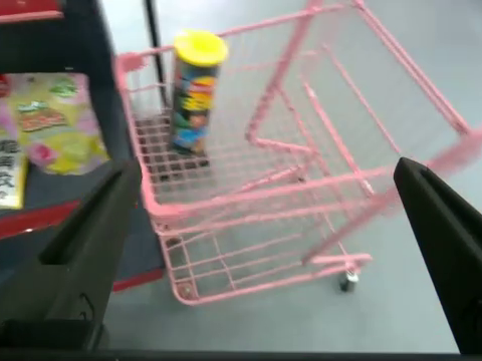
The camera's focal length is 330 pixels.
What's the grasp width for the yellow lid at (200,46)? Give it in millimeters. I'd put it at 71 millimeters.
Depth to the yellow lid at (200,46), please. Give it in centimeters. Depth: 44.1 centimeters.
